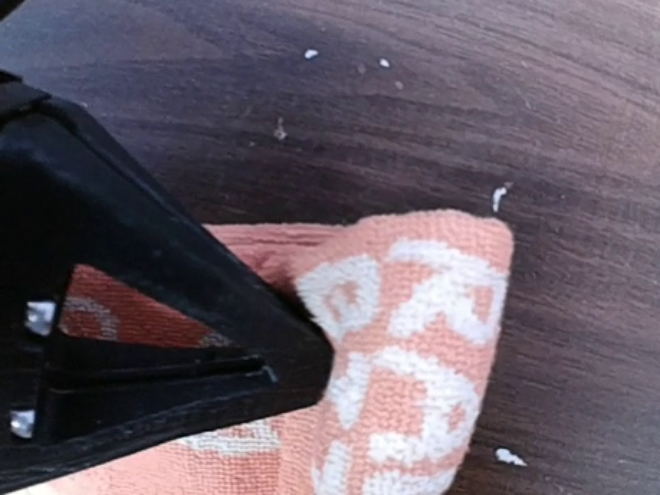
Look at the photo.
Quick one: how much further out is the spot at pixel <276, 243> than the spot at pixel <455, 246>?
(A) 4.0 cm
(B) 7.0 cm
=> A
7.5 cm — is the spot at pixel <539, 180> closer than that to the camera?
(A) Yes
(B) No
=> B
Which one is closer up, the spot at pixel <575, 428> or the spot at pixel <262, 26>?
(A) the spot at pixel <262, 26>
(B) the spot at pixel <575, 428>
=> B
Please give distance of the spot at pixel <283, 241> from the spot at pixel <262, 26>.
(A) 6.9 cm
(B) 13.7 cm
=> A
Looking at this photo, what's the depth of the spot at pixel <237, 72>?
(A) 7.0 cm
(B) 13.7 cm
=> B
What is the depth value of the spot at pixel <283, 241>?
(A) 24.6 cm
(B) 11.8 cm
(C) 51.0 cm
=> B
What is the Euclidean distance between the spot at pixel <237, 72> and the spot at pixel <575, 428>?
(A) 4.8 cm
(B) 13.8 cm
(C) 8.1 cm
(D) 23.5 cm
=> B
